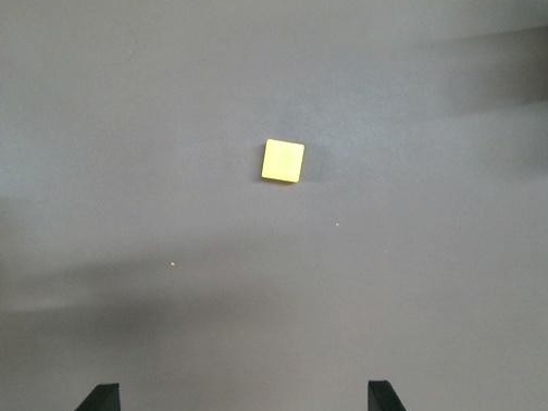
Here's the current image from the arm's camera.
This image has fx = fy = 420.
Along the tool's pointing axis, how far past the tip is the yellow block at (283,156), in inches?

approximately 15.4 inches

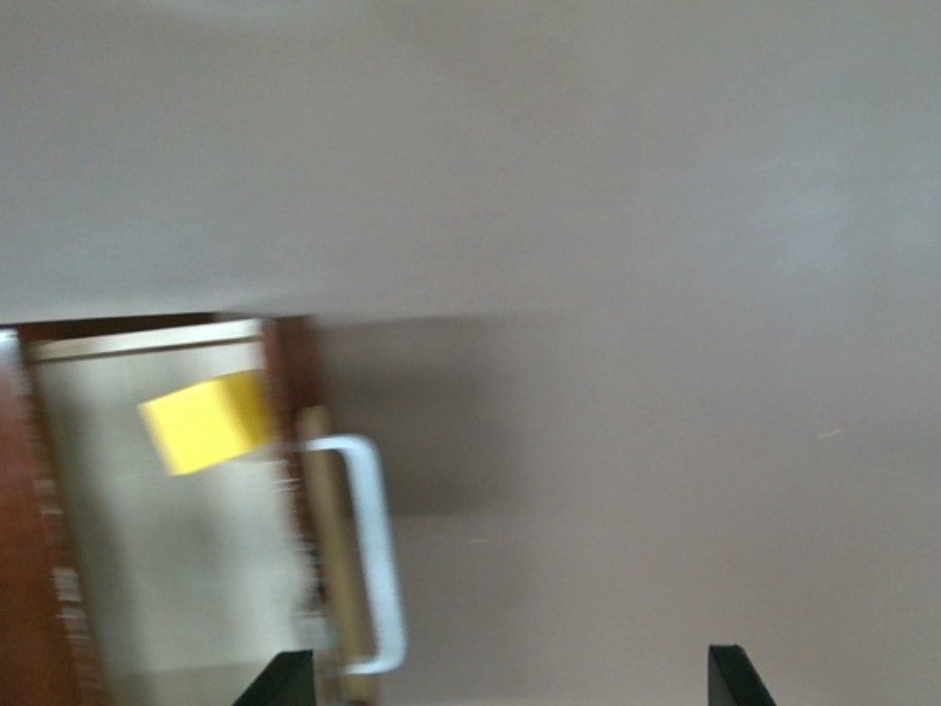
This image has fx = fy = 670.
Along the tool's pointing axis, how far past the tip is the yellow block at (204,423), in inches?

approximately 9.1 inches

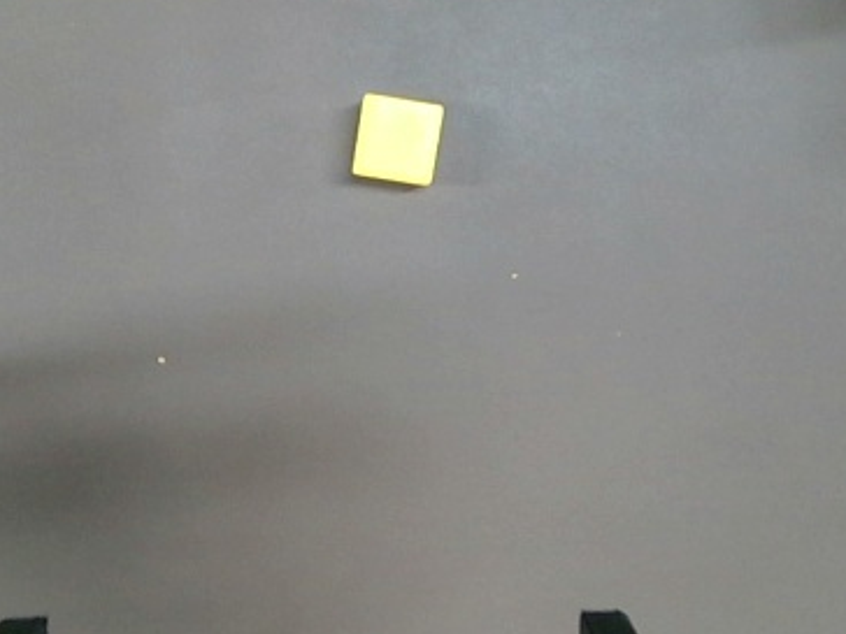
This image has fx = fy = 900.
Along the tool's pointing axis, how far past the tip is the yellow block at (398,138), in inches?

approximately 15.4 inches

